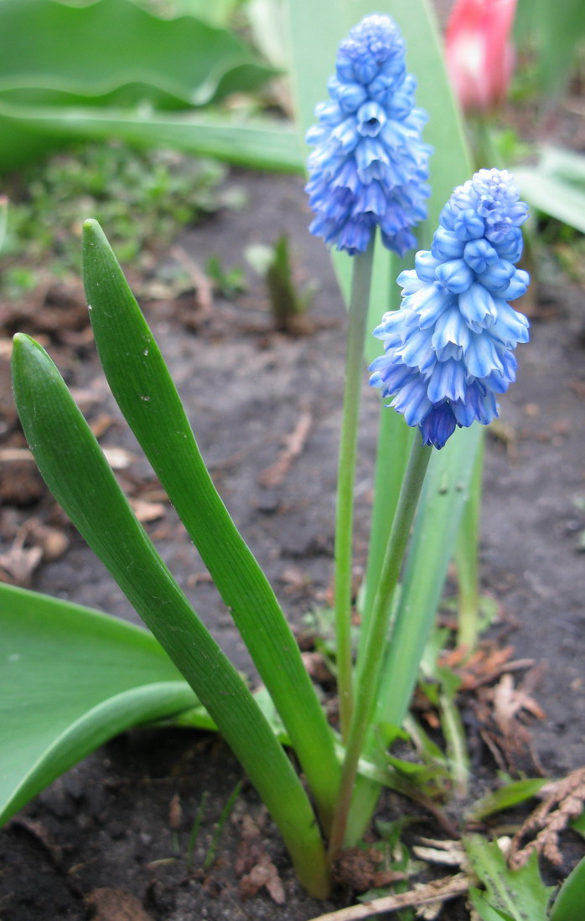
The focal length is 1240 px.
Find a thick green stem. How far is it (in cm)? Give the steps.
Location: (349, 477)
Endpoints: (342, 735), (371, 241)
Apparent size = √((371 - 342)² + (735 - 241)²) = 495 px
Physical size ≈ 8.6 cm
Depth = focal length × physical size / apparent size = 1240 × 8.6 / 495 = 21.5 cm
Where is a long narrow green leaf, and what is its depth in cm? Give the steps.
Location: (203, 506)
Endpoints: (87, 221), (327, 820)
Apparent size = √((327 - 87)² + (820 - 221)²) = 645 px
Physical size ≈ 9.5 cm
Depth = focal length × physical size / apparent size = 1240 × 9.5 / 645 = 18.3 cm
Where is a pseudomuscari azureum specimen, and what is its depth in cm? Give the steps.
Location: (458, 313)
Endpoints: (425, 443), (497, 169)
Apparent size = √((497 - 425)² + (443 - 169)²) = 283 px
Physical size ≈ 3.7 cm
Depth = focal length × physical size / apparent size = 1240 × 3.7 / 283 = 16.2 cm
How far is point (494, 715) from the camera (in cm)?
25.9
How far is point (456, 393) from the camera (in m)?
0.164
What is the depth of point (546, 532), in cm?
31.1
